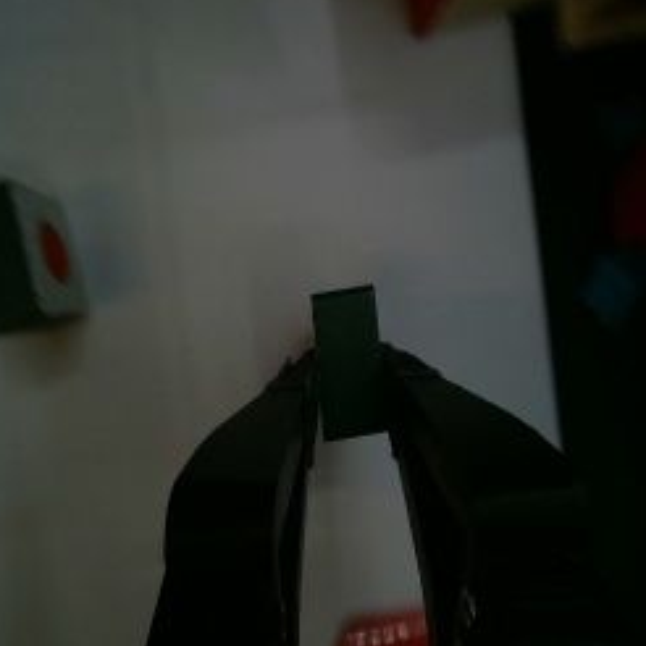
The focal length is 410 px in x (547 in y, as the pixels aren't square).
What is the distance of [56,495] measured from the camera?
19.4 cm

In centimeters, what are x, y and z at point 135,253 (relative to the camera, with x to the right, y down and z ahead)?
(-8.9, -2.5, 19.4)

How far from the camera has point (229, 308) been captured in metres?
0.201

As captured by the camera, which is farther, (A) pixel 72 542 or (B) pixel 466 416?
(A) pixel 72 542

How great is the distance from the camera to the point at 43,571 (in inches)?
7.60

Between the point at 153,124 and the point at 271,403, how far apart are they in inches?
5.55

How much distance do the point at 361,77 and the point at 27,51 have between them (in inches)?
6.14

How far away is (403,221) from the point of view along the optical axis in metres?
0.211

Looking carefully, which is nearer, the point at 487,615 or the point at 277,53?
the point at 487,615

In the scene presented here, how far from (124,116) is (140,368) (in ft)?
0.295

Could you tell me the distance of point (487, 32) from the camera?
0.208 metres

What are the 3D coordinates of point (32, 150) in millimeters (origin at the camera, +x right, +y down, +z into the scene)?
(-134, -60, 188)

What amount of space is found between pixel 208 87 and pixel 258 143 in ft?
0.100

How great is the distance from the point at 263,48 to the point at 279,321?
0.101 metres

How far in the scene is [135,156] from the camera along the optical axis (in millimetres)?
193

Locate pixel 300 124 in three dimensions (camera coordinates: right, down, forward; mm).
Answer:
(-11, -74, 203)

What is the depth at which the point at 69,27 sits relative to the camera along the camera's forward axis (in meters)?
0.188

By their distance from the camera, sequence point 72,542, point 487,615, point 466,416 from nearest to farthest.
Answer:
point 487,615
point 466,416
point 72,542

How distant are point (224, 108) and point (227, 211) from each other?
37mm

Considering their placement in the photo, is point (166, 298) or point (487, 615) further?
point (166, 298)

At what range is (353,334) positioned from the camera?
0.409ft

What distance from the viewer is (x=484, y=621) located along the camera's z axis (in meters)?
0.070

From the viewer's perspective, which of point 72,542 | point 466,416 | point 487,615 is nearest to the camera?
point 487,615
